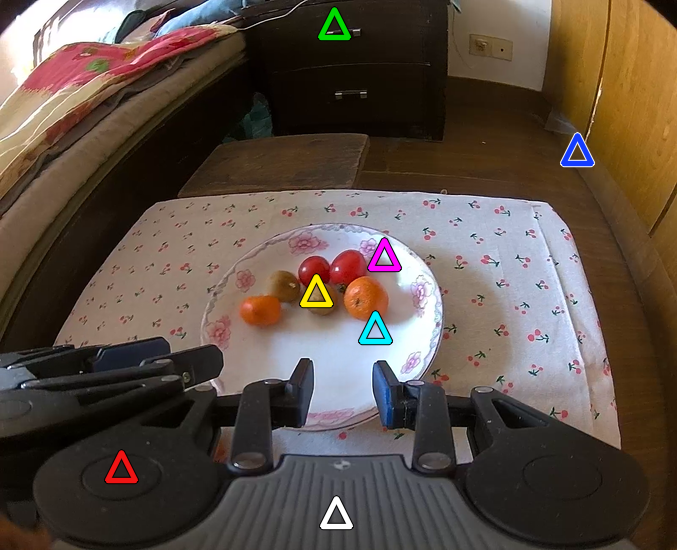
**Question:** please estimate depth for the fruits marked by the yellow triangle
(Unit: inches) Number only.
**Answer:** 9.8

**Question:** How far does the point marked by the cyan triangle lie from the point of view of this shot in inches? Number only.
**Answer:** 9.7

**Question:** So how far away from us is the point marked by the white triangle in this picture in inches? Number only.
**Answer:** 1.7

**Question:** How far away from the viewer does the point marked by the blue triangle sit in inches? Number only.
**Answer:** 28.8

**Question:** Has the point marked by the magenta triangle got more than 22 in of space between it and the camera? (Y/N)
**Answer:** N

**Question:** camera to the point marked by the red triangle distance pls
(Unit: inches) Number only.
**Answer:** 1.8

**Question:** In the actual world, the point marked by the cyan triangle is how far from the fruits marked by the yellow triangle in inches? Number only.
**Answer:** 2.2

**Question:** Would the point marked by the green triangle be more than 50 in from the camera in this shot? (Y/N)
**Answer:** N

